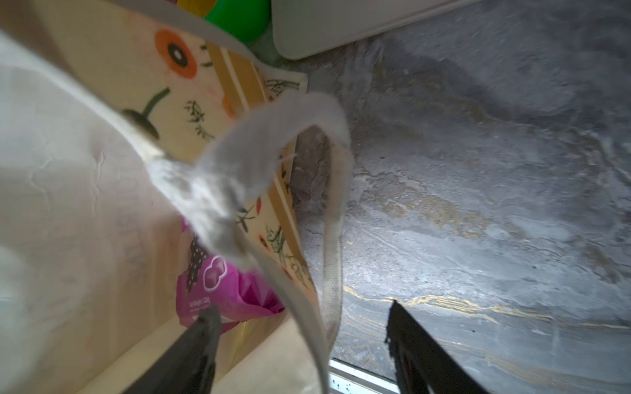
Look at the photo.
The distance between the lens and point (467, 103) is 208 millimetres.
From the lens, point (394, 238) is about 251 millimetres away.
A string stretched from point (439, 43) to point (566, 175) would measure 152 millimetres.
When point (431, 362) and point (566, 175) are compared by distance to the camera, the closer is point (431, 362).
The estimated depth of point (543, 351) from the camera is 198 millimetres.
